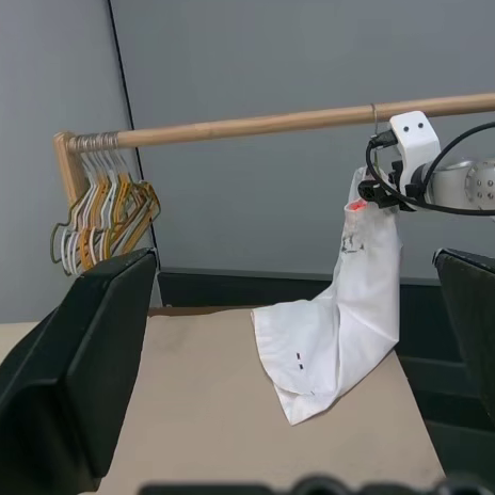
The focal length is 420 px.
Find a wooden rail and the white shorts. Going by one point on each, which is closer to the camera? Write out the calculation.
Wooden rail: at (267, 122), depth ≈ 68.9 cm
White shorts: at (340, 325), depth ≈ 57.7 cm
Depths: 57.7 < 68.9
Closer: white shorts
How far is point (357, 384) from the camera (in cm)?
50.0
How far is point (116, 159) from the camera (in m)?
0.71
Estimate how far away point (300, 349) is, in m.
0.58
